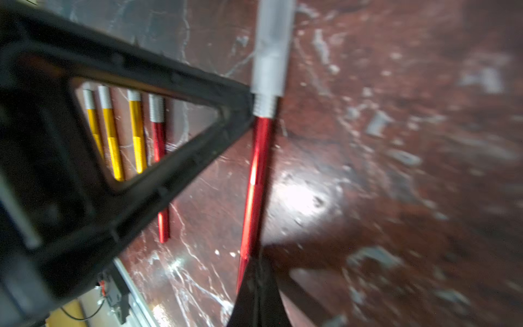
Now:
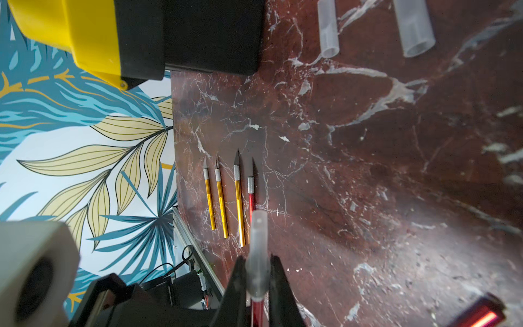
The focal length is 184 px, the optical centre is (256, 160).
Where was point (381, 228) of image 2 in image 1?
[447, 171]
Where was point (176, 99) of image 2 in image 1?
out of view
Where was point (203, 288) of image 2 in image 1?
[98, 272]
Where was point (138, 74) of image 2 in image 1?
out of view
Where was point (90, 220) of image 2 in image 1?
out of view
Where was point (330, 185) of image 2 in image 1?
[322, 80]
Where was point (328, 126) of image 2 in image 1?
out of view
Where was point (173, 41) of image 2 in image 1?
out of view
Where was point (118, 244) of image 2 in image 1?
out of view
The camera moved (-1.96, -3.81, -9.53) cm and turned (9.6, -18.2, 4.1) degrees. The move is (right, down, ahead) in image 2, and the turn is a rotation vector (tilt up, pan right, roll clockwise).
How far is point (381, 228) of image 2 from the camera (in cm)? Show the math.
In image 1: (447, 171)
Lens distortion: small
With the camera's turn undone = (447, 171) rotated by (-9.6, 18.2, -4.1) degrees = (649, 194)
Shift in x = 649 − 381 = 268 px
Pixels from centre = 649 − 256 = 393 px
Depth = (focal length × move right − pixels from centre × move ahead) ÷ shift = (184 × (-1.96) − 393 × (-9.53)) ÷ 268 = (-360.64 − (-3745.29)) ÷ 268 = 3384.65 ÷ 268 = 12.6 cm
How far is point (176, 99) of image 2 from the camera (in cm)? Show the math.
In image 1: out of view, so can't triangulate
Depth by eye ≈ 49.5 cm
